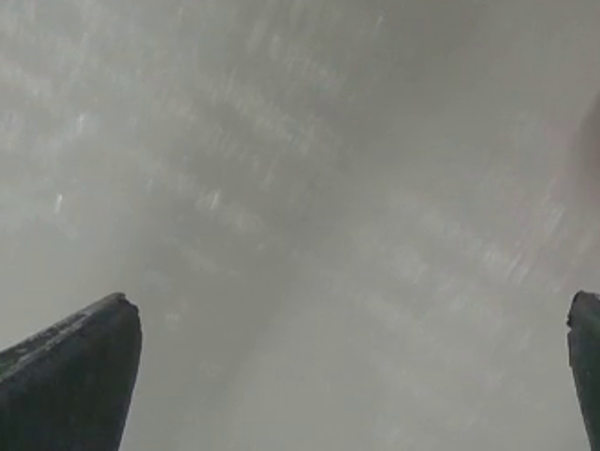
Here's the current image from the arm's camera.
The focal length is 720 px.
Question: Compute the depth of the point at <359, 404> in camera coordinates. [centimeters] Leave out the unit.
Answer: 39.1

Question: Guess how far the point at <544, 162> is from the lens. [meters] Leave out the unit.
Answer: 0.341

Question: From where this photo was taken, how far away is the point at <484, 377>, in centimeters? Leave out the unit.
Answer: 37.2

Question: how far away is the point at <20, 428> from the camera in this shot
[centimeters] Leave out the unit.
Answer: 10.1

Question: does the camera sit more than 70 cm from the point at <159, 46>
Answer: no

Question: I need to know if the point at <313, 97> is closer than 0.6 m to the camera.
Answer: yes

